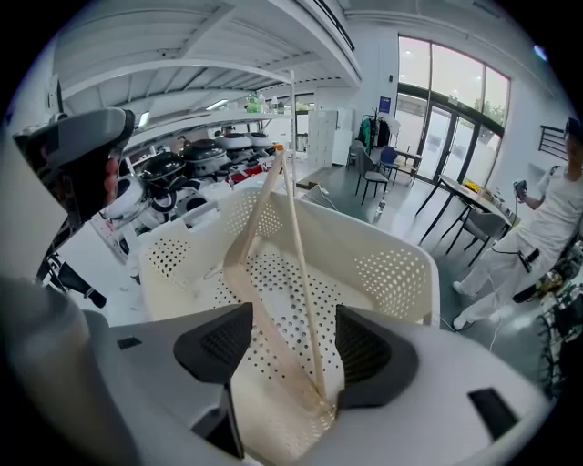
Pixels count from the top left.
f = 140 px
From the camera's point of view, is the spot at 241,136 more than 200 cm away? No.
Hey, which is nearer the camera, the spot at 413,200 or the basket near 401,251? The basket near 401,251.
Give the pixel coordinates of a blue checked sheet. Not visible.
